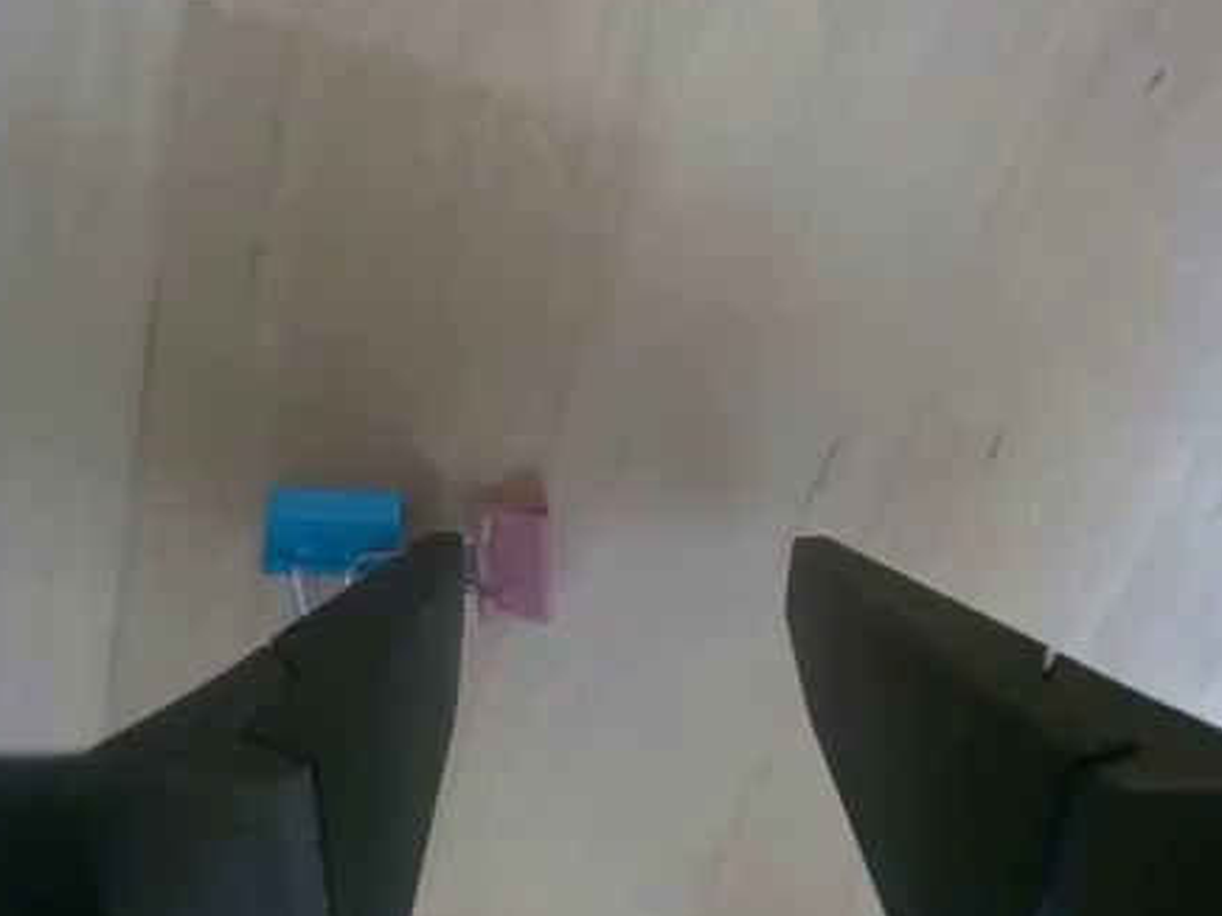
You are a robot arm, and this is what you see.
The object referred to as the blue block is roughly 1.5 cm long.
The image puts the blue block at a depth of 10.2 cm.
